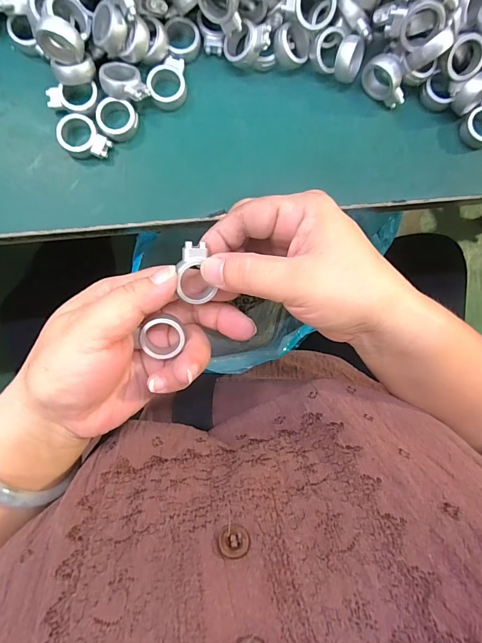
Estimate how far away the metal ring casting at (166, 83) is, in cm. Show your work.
Edges: (169, 56), (169, 110)
True size ≈ 3.7 cm
Apparent size = 110 - 56 = 54 px
Focal length ≈ 360 px
Depth = focal length * true size / apparent size = 360 * 3.7 / 54 = 24.7 cm
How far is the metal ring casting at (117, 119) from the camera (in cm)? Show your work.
Edges: (116, 98), (116, 142)
True size ≈ 2.9 cm
Apparent size = 142 - 98 = 44 px
Depth = focal length * true size / apparent size = 360 * 2.9 / 44 = 23.7 cm
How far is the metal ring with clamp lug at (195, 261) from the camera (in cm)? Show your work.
Edges: (200, 240), (200, 305)
True size ≈ 3.5 cm
Apparent size = 305 - 240 = 65 px
Depth = focal length * true size / apparent size = 360 * 3.5 / 65 = 19.4 cm
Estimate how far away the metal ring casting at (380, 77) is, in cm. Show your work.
Edges: (389, 52), (389, 108)
True size ≈ 3.8 cm
Apparent size = 108 - 52 = 56 px
Depth = focal length * true size / apparent size = 360 * 3.8 / 56 = 24.4 cm
